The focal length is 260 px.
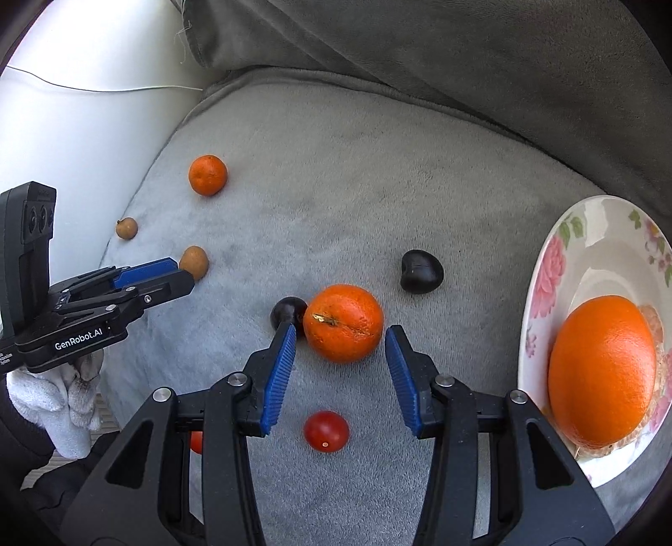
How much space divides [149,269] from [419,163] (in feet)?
0.74

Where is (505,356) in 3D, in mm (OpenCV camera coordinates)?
(93, 51, 116)

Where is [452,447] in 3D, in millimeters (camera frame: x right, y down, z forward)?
(28, 45, 48)

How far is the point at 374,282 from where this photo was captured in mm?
151

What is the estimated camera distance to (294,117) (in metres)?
0.22

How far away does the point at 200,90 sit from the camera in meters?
0.28

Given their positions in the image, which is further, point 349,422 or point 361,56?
point 361,56

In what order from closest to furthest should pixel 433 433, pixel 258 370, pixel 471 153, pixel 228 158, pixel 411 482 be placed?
pixel 433 433 → pixel 258 370 → pixel 411 482 → pixel 471 153 → pixel 228 158

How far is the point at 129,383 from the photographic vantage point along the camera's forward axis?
0.18 metres

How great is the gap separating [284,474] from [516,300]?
0.18 meters

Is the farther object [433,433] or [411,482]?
[411,482]

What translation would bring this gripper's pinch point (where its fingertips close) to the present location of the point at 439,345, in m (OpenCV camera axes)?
(0.054, 0.007, 0.000)

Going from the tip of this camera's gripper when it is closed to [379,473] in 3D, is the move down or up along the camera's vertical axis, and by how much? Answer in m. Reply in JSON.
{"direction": "down", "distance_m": 0.084}

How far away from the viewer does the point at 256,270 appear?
0.577ft

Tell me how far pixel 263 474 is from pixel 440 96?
313 millimetres

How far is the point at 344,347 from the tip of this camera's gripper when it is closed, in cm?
1.1

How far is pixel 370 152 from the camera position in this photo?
180 millimetres

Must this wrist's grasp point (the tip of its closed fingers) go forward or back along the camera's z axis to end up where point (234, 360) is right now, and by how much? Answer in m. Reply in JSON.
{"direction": "forward", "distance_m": 0.030}

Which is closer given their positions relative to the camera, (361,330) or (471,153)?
(361,330)

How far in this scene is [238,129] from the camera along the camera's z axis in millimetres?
237

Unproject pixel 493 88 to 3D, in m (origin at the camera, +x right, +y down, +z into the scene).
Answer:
(0.108, -0.123, 0.124)

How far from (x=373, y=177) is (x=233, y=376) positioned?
0.491 feet

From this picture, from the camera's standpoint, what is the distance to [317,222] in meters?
0.17

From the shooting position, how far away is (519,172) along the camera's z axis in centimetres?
14.2

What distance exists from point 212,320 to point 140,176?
0.924ft

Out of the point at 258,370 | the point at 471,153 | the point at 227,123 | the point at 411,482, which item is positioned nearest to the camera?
the point at 258,370

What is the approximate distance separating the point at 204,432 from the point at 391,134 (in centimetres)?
20.9
